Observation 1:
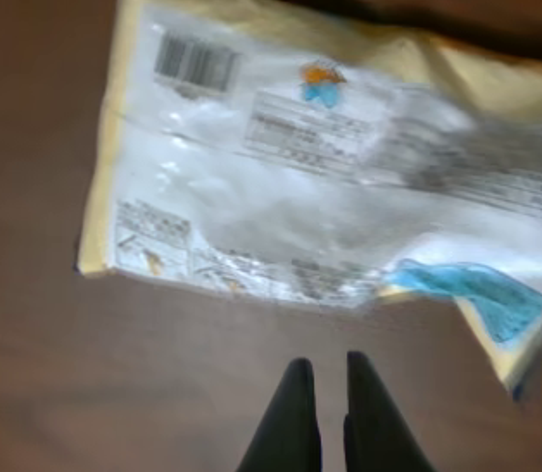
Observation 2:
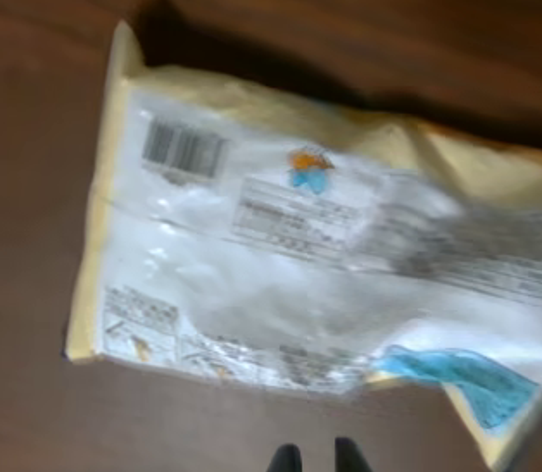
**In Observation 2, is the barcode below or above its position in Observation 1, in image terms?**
Below

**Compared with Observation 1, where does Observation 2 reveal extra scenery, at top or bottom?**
Top

